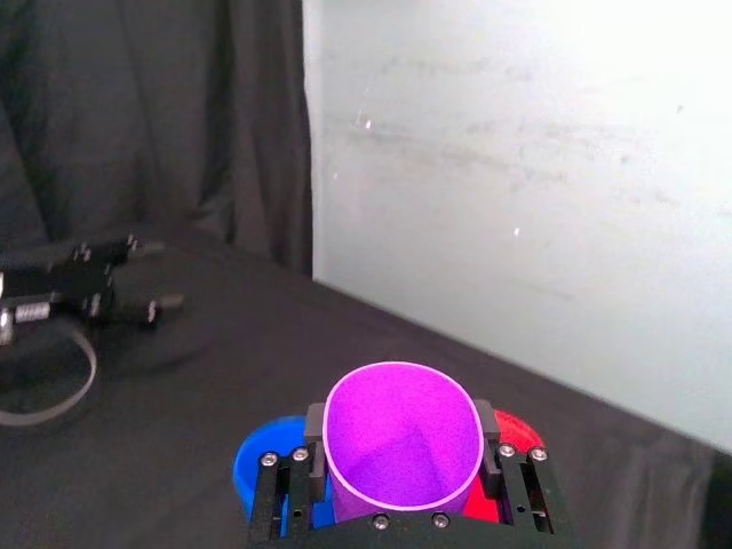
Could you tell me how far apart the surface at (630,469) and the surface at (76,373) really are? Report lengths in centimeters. Approx. 50.8 cm.
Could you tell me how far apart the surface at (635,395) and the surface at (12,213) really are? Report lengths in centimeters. Approx. 101.0 cm.
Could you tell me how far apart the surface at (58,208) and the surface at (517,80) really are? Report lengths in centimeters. Approx. 75.7 cm.
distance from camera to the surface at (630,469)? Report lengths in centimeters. Approx. 35.6 cm.
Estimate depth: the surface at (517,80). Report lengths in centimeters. Approx. 66.2 cm.
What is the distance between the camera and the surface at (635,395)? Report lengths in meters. Approx. 0.696 m.
